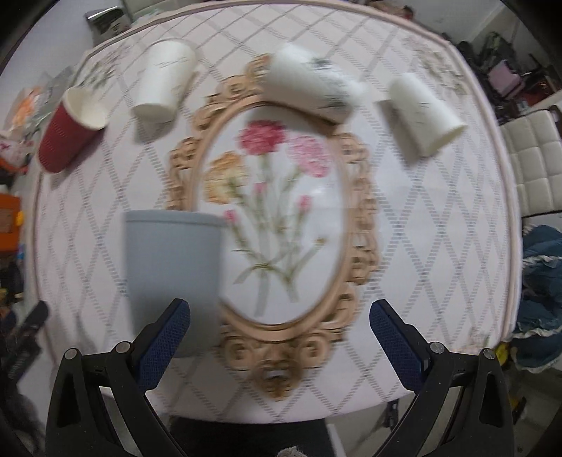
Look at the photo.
### Given the point at (113, 176) and the point at (305, 65), return the one closer to the camera.
The point at (305, 65).

### Of the point at (390, 336) and the point at (299, 167), which lies nearer to the camera?
The point at (390, 336).

### How much distance separates the camera from the point at (336, 380)?
Approx. 193 millimeters.

### farther from camera: the point at (397, 324) than the point at (452, 169)?
No.

